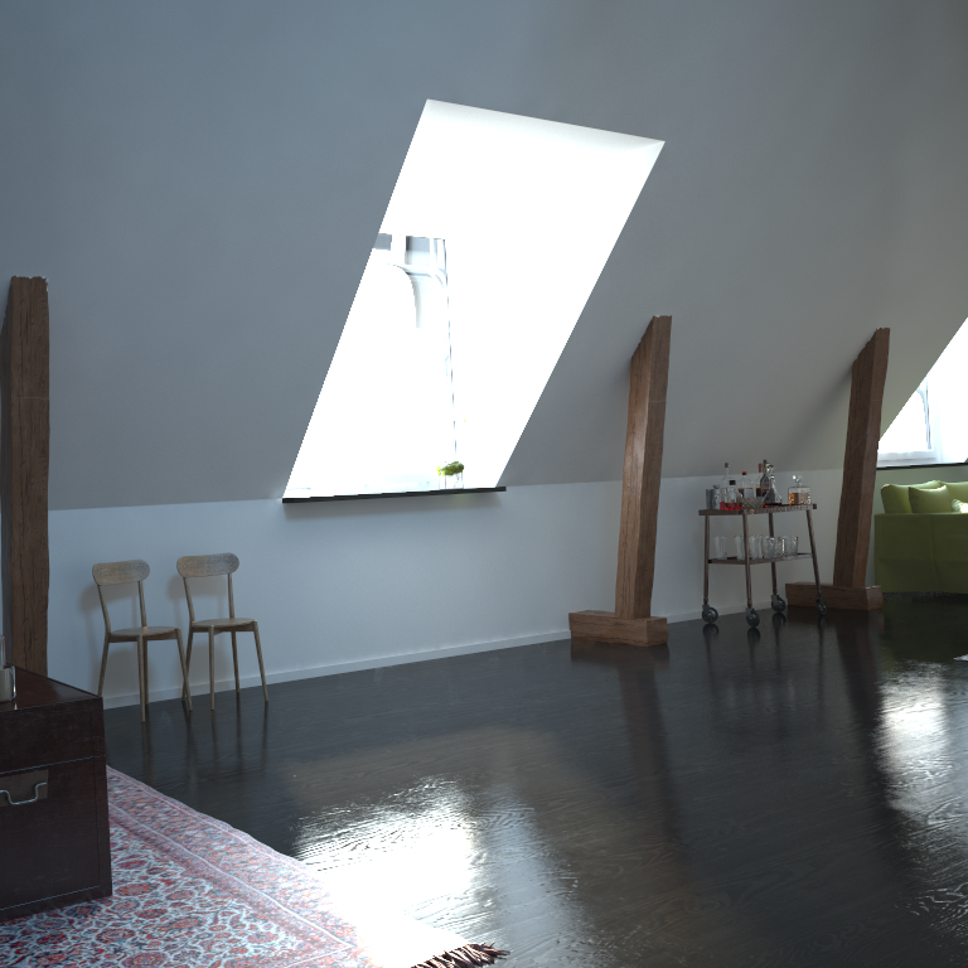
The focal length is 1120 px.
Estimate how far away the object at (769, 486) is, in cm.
729.8
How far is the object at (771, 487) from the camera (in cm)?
718.1
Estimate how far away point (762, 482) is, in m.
7.345
